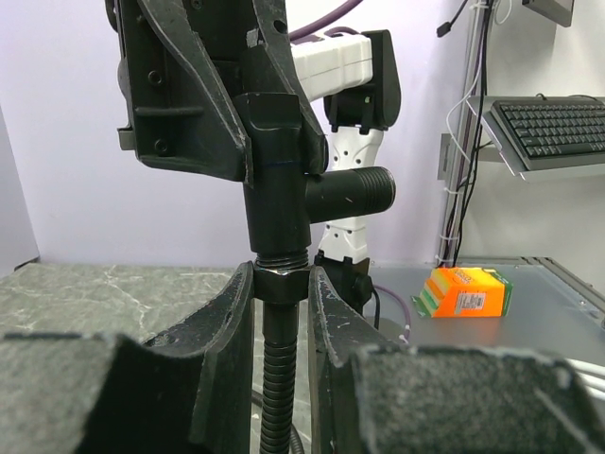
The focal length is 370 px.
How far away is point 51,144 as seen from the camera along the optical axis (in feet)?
2.76

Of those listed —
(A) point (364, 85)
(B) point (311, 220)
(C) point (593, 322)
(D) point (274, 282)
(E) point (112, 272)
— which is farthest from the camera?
(E) point (112, 272)

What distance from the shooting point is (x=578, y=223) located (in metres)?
0.92

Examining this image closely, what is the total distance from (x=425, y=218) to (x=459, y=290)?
258mm

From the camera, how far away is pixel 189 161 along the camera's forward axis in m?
0.16

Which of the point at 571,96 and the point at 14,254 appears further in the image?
the point at 14,254

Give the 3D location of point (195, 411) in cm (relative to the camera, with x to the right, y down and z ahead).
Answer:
(-1.1, 2.0, 4.0)

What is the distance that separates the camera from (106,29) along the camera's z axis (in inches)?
29.56

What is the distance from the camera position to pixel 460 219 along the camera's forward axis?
815 millimetres

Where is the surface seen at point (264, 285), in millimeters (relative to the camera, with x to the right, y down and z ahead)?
(-13, 19, 126)

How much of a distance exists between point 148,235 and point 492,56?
889 millimetres

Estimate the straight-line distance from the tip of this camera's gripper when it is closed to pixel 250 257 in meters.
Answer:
0.77

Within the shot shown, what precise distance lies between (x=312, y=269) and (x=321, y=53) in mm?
309

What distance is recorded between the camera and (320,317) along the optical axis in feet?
0.30

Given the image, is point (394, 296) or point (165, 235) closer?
point (394, 296)

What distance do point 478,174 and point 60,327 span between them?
3.066 ft

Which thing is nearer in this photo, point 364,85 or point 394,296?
point 364,85

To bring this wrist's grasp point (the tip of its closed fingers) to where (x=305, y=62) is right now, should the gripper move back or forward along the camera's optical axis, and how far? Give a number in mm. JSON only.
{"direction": "forward", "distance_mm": 210}

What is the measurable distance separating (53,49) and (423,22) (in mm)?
767

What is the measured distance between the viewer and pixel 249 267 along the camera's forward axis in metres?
0.14

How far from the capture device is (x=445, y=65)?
759 mm

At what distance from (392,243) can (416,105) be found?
31.7 cm

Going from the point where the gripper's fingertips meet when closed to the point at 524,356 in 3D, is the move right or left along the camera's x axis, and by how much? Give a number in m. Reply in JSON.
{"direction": "right", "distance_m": 0.029}

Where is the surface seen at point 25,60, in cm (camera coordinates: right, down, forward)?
(-58.8, -36.1, 78.0)

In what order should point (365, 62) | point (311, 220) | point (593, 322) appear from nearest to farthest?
point (311, 220)
point (365, 62)
point (593, 322)

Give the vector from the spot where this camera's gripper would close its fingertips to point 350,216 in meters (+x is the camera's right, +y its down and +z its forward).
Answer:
(0.026, -0.023, 0.002)

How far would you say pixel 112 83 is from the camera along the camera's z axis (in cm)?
78.7
